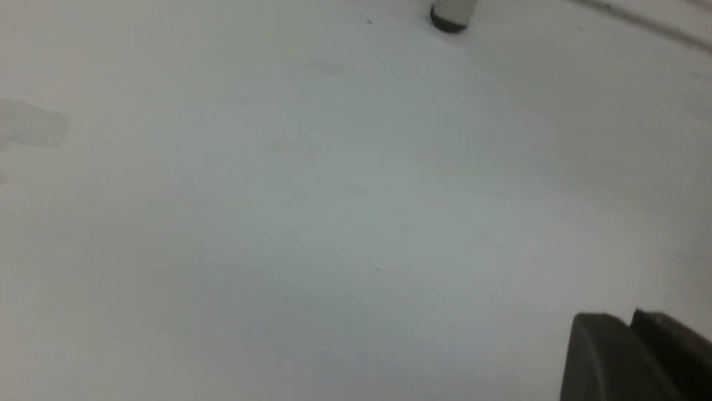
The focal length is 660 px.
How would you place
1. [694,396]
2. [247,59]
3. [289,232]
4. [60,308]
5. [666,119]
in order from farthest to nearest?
[666,119], [247,59], [289,232], [60,308], [694,396]

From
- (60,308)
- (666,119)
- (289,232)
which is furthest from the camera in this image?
(666,119)

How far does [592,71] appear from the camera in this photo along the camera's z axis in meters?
0.354

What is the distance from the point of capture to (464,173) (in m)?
0.277

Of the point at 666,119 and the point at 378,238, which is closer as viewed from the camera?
the point at 378,238

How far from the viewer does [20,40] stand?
0.259 meters

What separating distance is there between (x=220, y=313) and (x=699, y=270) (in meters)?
0.200

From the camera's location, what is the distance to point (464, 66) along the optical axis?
0.326 metres

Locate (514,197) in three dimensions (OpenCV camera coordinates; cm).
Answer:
(6.7, -0.1, 27.5)

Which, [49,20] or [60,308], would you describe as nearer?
[60,308]

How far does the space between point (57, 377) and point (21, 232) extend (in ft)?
0.167

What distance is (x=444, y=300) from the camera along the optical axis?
0.759 feet

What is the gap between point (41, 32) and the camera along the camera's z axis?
0.265m

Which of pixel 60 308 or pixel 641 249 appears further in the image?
pixel 641 249

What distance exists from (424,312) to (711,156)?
0.199m

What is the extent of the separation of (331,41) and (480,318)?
152 mm

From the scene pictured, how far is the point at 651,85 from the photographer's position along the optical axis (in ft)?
1.183

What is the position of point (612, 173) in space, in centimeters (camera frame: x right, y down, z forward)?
(11.9, -1.2, 30.3)

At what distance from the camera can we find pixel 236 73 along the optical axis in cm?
27.9

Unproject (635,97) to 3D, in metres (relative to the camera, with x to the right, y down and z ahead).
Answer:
(0.149, -0.055, 0.350)

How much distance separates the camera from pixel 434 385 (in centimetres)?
20.9

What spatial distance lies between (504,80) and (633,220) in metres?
0.093

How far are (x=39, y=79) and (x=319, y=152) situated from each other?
0.107m
